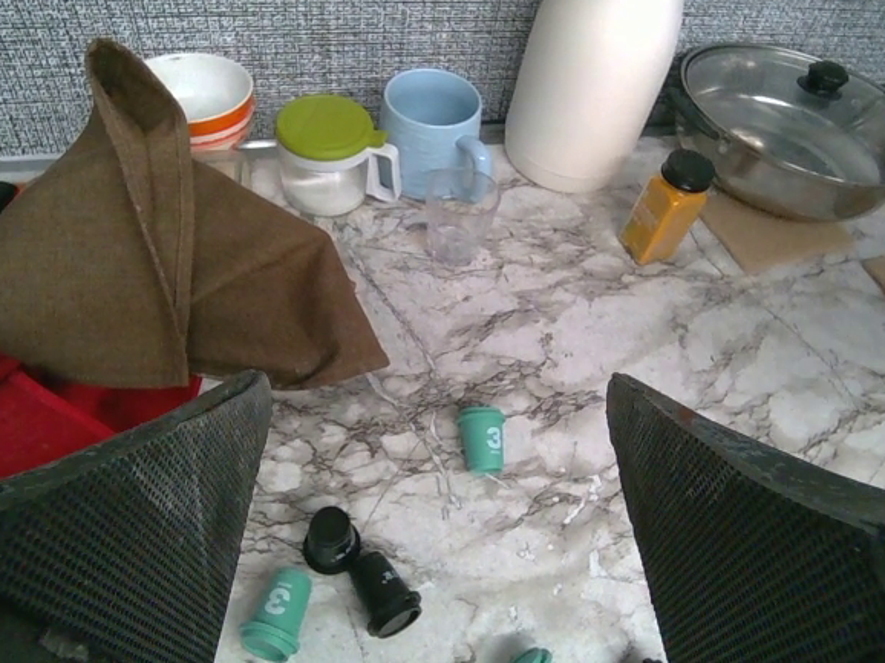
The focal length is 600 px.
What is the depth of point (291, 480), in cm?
41.2
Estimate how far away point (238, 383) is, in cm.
13.4
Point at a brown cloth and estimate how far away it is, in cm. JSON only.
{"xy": [138, 271], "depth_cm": 41.5}
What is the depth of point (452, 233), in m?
0.525
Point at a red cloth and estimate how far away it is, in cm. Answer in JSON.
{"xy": [16, 424], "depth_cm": 36.1}
